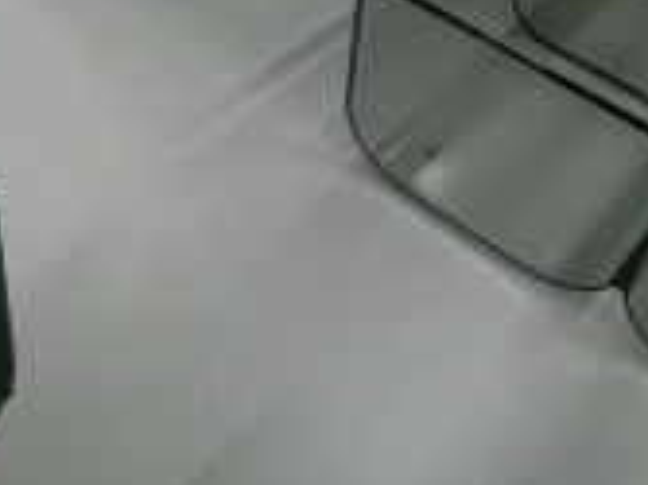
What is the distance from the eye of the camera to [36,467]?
0.437ft

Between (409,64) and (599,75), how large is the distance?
0.231ft

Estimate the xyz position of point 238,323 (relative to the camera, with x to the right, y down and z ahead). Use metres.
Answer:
(-0.015, 0.014, 0.151)

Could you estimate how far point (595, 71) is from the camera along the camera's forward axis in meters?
0.194

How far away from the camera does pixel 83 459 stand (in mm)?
135

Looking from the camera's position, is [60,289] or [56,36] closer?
[60,289]

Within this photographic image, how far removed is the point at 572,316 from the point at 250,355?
0.060 meters

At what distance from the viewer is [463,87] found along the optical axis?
13.9cm

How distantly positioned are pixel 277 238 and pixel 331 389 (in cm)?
3.3

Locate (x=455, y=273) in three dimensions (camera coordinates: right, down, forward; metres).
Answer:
(0.025, 0.006, 0.161)

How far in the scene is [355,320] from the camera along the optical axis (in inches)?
6.03

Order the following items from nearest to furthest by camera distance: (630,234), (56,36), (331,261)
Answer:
(630,234), (331,261), (56,36)

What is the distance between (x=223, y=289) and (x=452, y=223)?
0.047m

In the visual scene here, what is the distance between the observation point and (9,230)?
15.8cm

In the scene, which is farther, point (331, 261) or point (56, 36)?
point (56, 36)

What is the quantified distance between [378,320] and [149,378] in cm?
4.1

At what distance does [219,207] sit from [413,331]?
0.045 metres

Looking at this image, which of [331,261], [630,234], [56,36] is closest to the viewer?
[630,234]

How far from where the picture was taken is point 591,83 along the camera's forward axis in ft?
0.629

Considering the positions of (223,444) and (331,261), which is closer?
(223,444)

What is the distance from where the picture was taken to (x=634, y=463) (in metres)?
0.142

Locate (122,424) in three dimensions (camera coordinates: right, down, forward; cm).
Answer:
(-3.2, 2.9, 13.8)

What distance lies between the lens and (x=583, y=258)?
15.0 cm
